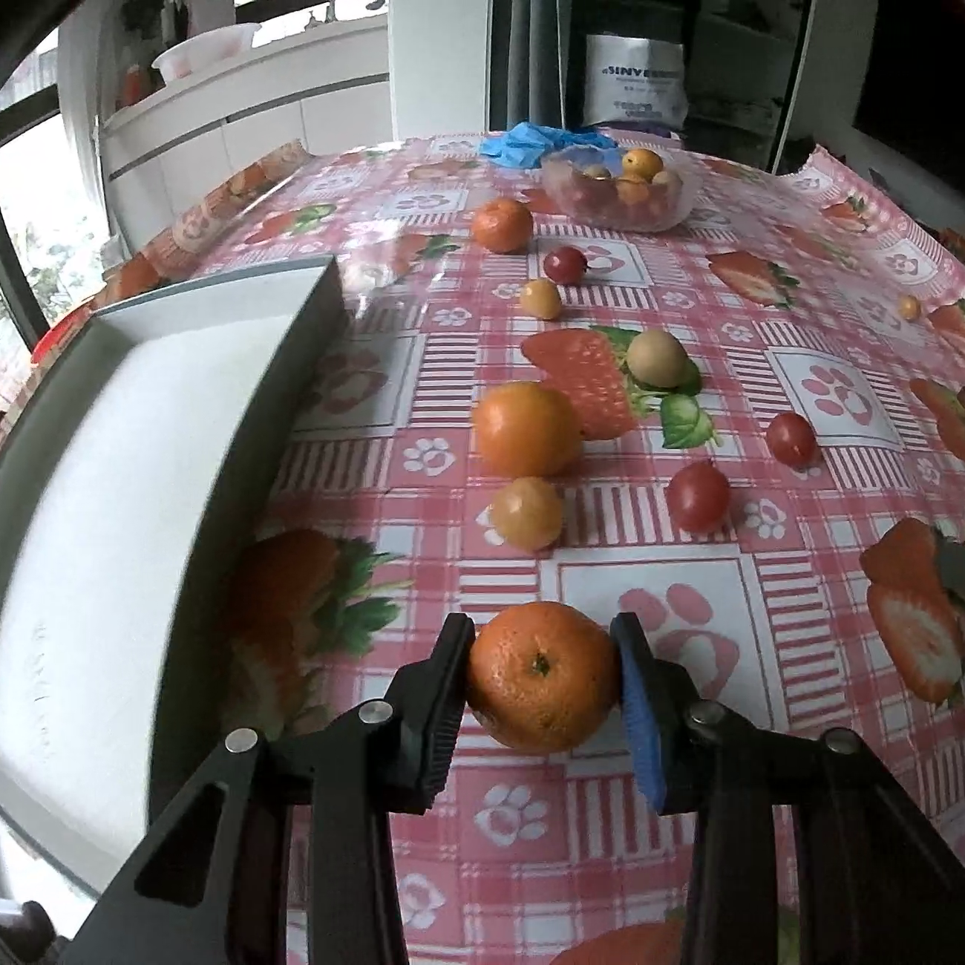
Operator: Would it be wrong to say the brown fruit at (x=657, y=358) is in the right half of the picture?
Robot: no
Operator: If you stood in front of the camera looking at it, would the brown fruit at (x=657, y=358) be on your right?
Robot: no
